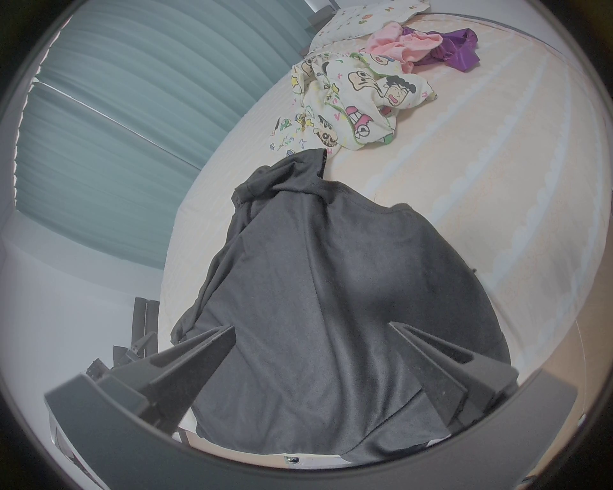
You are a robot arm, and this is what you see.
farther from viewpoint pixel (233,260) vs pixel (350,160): pixel (233,260)
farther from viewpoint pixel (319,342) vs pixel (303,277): pixel (303,277)
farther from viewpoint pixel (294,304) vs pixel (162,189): pixel (162,189)
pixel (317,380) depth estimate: 14 cm
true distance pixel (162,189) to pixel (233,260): 171 cm
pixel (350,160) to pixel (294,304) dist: 21 cm
